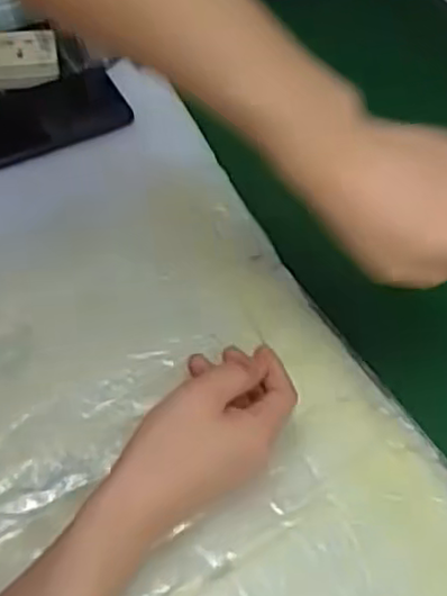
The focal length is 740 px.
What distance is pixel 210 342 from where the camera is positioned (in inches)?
22.06

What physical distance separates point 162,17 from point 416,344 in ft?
1.850

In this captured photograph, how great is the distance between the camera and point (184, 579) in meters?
0.473

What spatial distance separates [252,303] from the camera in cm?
58.2

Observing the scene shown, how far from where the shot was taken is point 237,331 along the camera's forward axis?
22.28 inches

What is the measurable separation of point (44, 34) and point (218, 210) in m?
0.267

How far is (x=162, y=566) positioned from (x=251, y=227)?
10.79 inches

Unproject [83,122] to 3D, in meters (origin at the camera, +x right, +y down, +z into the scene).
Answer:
(-0.127, -0.162, 0.681)

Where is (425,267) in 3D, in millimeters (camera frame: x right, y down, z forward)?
(115, -18, 409)

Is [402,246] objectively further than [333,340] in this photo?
No

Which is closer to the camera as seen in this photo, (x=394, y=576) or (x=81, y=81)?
(x=394, y=576)

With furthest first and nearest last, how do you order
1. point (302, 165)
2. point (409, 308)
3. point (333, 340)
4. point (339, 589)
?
point (409, 308), point (333, 340), point (339, 589), point (302, 165)

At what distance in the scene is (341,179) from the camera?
1.261 feet

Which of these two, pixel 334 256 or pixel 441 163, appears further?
pixel 334 256

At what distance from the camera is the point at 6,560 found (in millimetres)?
483

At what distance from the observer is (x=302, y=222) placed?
2.709ft

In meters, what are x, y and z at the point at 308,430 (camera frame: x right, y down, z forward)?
(0.060, 0.091, 0.522)

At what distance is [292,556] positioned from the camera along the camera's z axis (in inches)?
18.94

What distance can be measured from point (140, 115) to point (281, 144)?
33.2cm

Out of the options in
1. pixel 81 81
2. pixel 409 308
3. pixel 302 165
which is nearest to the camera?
pixel 302 165

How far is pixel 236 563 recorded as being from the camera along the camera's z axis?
0.478 m

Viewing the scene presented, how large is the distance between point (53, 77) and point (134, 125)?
3.84 inches

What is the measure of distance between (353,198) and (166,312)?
0.231 metres
